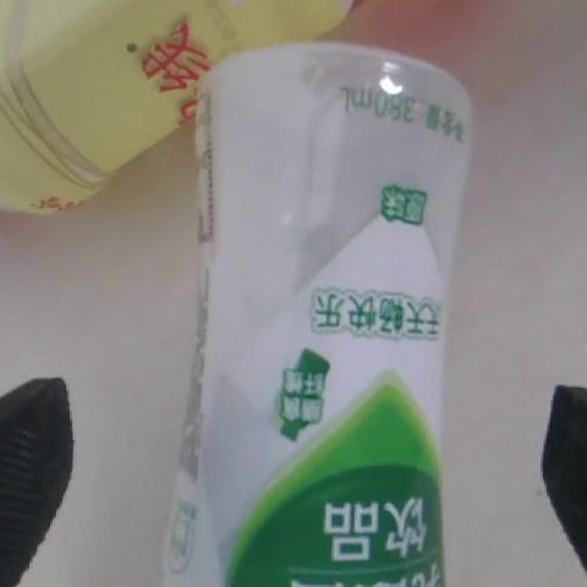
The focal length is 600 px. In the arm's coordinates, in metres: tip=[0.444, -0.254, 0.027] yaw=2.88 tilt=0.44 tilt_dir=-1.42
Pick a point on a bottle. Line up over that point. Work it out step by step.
Bottle: pixel (310, 477)
Where the gripper would land: (318, 426)
Offset right in the image ≈ 0.000 m
Offset up in the image ≈ -0.006 m
Image right, in the arm's axes = (cos(yaw), sin(yaw)) = (cos(2.88), sin(2.88)) = (-0.966, 0.259)
Image up, in the arm's axes = (-sin(yaw), cos(yaw)) = (-0.259, -0.966)
Move = offset right * image right + offset up * image up = 0.000 * (-0.966, 0.259) + (-0.006) * (-0.259, -0.966) = (0.002, 0.006) m
Target = tip + move = (0.444, -0.254) + (0.002, 0.006) = (0.446, -0.248) m
Length of the move = sqrt(0.002^2 + 0.006^2) = 0.006 m
Already lined up (within 0.02 m)? 0.006 < 0.02, so yes
